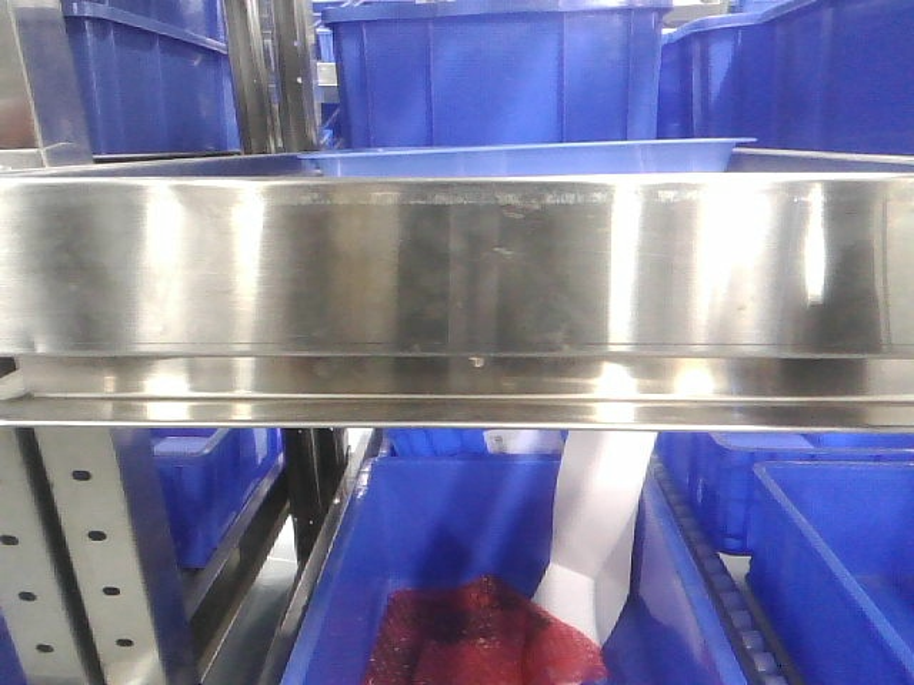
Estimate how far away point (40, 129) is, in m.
0.383
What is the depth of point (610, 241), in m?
0.260
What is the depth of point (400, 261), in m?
0.267
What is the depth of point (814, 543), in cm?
73.2
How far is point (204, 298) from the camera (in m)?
0.272
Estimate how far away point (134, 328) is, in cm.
27.6
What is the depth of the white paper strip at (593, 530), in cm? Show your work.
Edge pixels: (551, 523), (635, 538)
Physical size ≈ 10.8 cm
Apparent size = sqrt((635 - 551)^2 + (538 - 523)^2) = 85 px
Focal length ≈ 700 px
Depth = focal length * physical size / apparent size = 700 * 10.8 / 85 = 88.9 cm
